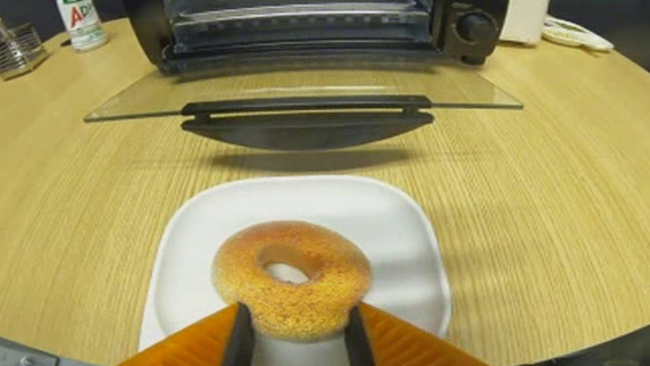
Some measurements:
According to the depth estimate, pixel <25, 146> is 297 mm from the camera.
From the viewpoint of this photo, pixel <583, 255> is 179 mm away.
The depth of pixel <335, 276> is 152 mm.
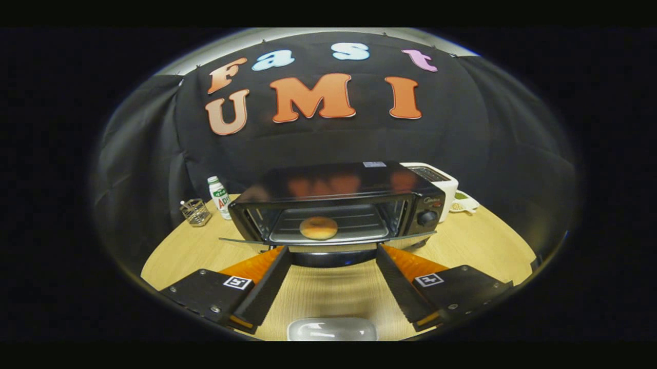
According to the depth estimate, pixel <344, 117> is 727 mm from the camera.
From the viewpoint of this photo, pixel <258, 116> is 735 mm away.
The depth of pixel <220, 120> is 739 mm.
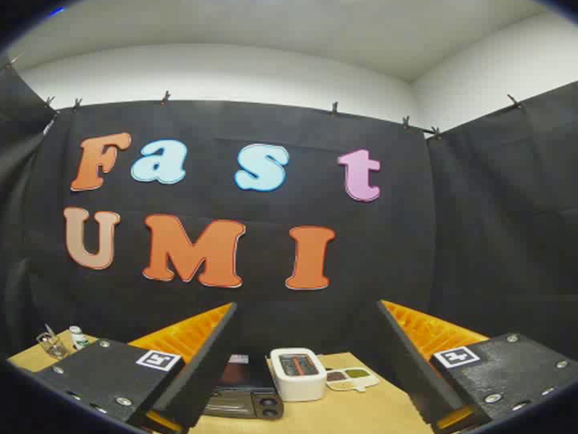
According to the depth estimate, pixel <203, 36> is 1459 mm from the camera.
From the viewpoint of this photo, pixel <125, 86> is 1329 mm away.
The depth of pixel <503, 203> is 817 mm.
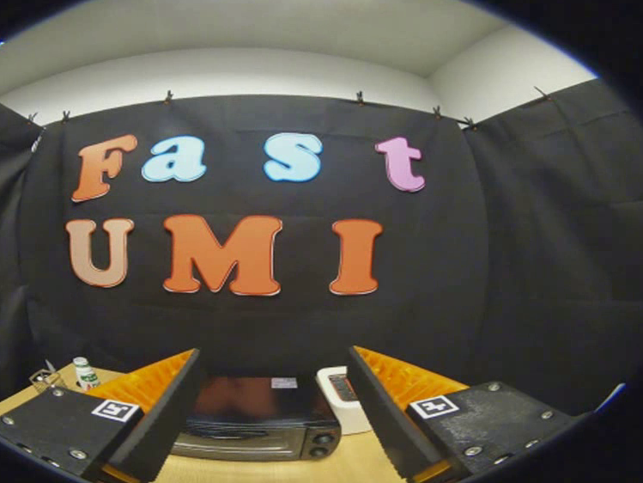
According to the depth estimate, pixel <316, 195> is 946 mm from the camera.
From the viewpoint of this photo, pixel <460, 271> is 1030 mm away.
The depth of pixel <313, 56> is 1447 mm.
